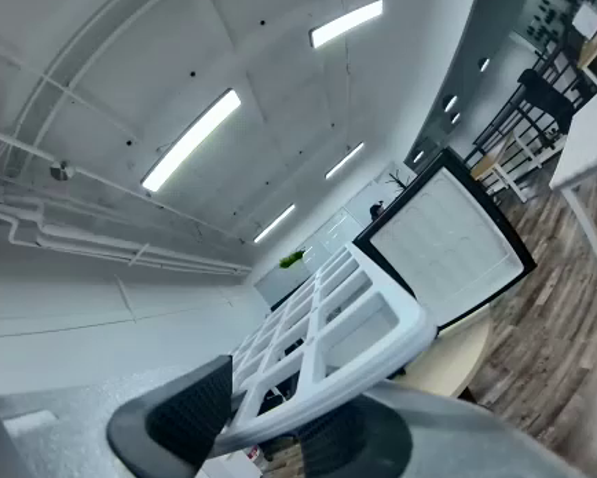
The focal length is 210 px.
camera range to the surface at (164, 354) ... 1.91 metres
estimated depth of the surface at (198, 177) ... 3.14 metres
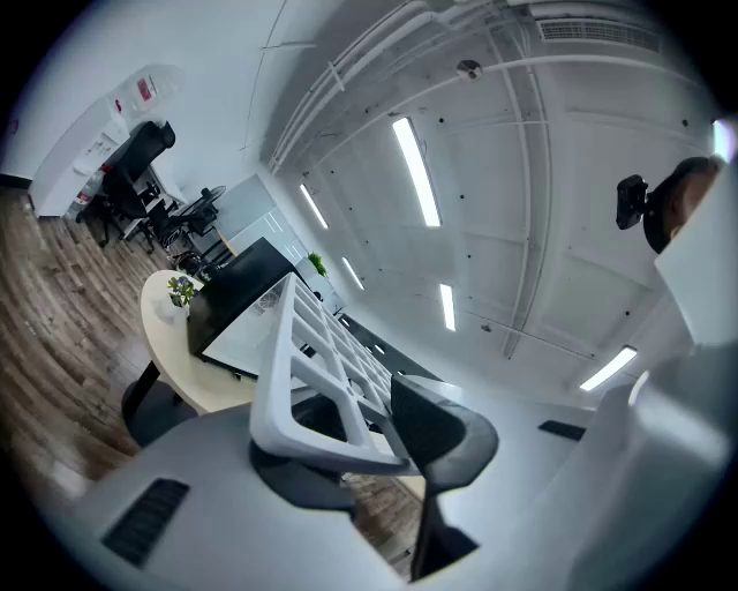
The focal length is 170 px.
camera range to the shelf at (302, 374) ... 0.07 metres
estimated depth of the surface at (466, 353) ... 3.74 metres
